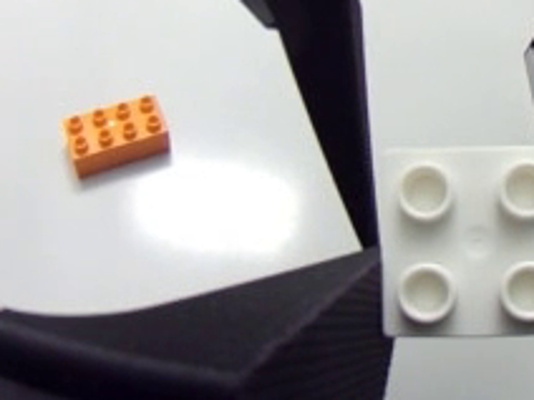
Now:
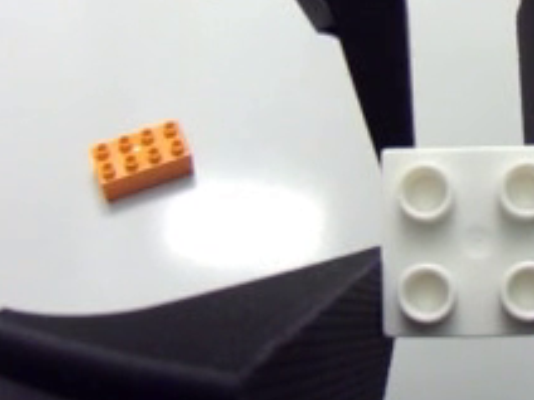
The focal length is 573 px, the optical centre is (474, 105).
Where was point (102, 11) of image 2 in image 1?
out of view
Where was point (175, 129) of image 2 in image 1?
[151, 104]
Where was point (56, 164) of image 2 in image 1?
[27, 137]
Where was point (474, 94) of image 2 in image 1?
[462, 81]
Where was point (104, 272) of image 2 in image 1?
[72, 253]
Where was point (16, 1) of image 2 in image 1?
out of view
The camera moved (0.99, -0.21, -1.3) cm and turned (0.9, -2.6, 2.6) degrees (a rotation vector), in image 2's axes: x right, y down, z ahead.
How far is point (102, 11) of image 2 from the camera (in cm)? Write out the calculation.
Same point in image 1: out of view, so can't triangulate
Depth ≈ 40.2 cm
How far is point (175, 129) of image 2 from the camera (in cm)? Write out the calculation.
Same point in image 1: (151, 104)
Lens distortion: too large to triangulate
Depth ≈ 32.6 cm
